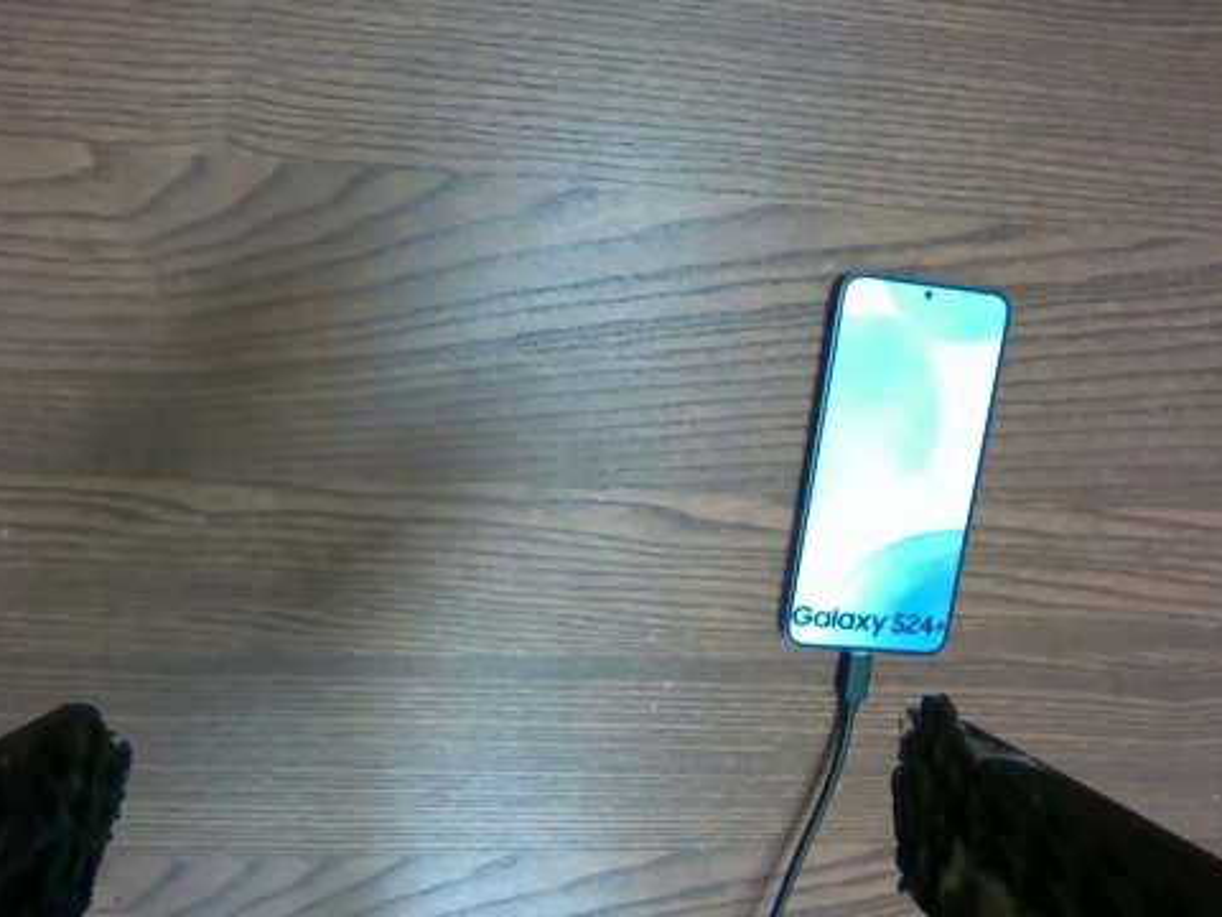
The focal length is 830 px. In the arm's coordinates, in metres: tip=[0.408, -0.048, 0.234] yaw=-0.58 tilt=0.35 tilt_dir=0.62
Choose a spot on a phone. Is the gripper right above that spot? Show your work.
Phone: pixel (915, 332)
Spot straight below the gripper: (437, 467)
Offset right in the image ~ 0.194 m
Offset up in the image ~ 0.056 m
Image right, in the arm's axes = (cos(yaw), sin(yaw)) = (cos(-0.58), sin(-0.58)) = (0.836, -0.548)
Image up, in the arm's axes = (-sin(yaw), cos(yaw)) = (0.548, 0.836)
Move = offset right * image right + offset up * image up = 0.194 * (0.836, -0.548) + 0.056 * (0.548, 0.836) = (0.193, -0.059) m
New position = tip + move = (0.408, -0.048) + (0.193, -0.059) = (0.601, -0.107) m
Distance to move = sqrt(0.193**2 + (-0.059)**2) = 0.202 m
Lined up (within 0.02 m)? 0.202 >= 0.02, so no
